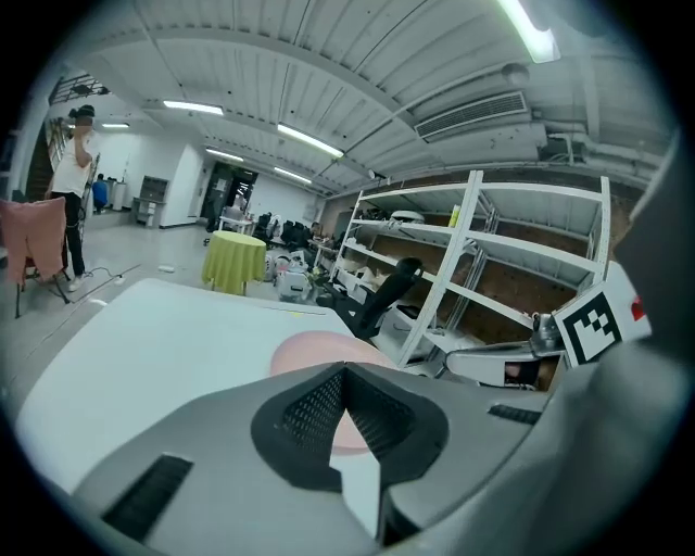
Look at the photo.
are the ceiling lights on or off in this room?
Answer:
they're switched on
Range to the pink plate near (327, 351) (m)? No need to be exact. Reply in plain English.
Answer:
Roughly 0.3 m.
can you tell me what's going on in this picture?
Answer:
it's a fisheye view from a gripper over a white table with a pink round item, in a big workshop-like room with shelves, chairs and a person standing off to the left.
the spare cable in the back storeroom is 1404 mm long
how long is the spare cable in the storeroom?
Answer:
1404 mm
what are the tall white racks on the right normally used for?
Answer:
they're for storing things on shelves.
